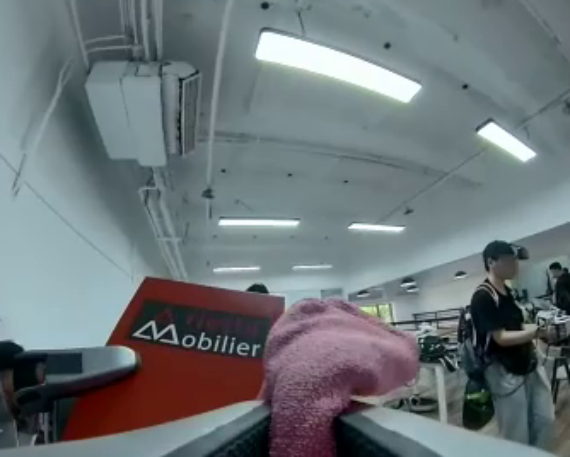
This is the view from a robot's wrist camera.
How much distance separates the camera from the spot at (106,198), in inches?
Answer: The estimated depth of the spot at (106,198) from the camera is 100.6 inches.
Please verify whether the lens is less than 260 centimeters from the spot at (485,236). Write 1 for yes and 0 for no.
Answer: 0
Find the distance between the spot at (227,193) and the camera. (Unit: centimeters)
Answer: Along the camera's viewing axis, the spot at (227,193) is 429.6 centimeters out.
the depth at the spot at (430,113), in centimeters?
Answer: The spot at (430,113) lies at roughly 264.7 centimeters from the camera.
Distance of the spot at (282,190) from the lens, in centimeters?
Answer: From the lens, the spot at (282,190) is about 429.9 centimeters away.
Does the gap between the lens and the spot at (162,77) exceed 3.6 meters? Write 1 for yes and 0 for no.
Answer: 0
